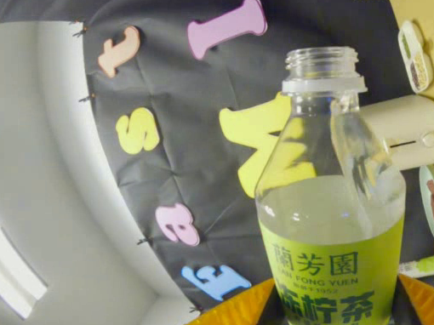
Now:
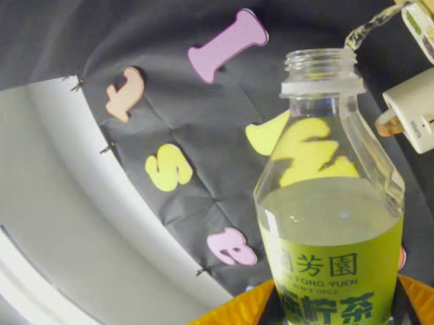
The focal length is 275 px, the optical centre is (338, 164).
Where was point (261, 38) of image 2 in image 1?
[260, 28]
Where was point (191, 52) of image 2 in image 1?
[192, 26]
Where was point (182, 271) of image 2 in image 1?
[125, 237]
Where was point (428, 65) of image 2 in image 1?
[409, 91]
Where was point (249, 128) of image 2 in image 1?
[224, 112]
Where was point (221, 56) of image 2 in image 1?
[217, 36]
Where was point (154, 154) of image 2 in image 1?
[128, 114]
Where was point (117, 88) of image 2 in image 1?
[114, 43]
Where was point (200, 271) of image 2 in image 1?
[142, 241]
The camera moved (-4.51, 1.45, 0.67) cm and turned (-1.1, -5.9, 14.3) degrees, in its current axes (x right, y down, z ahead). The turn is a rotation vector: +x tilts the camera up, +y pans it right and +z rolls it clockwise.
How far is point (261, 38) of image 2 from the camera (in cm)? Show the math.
Match in image 1: (260, 28)
Lens distortion: too large to triangulate
Depth ~ 70.5 cm
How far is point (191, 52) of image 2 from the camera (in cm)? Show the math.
Match in image 1: (192, 26)
Lens distortion: too large to triangulate
Depth ~ 74.0 cm
